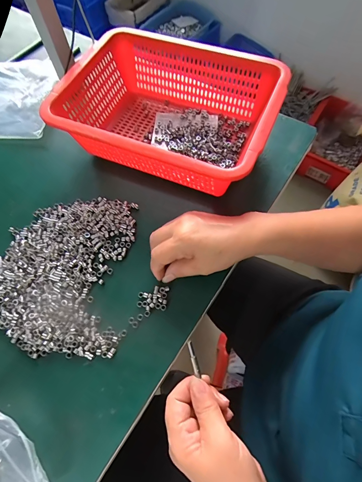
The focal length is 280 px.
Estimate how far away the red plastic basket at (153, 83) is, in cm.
43.2
